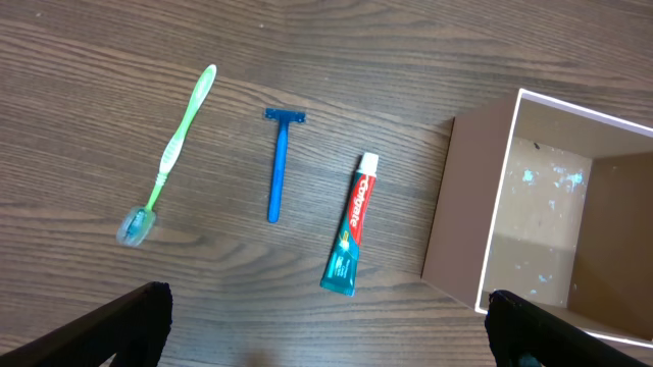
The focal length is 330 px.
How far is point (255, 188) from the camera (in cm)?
33.5
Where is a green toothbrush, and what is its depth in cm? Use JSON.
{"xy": [137, 224], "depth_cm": 29.8}
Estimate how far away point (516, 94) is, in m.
0.276
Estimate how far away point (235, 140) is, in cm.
33.3
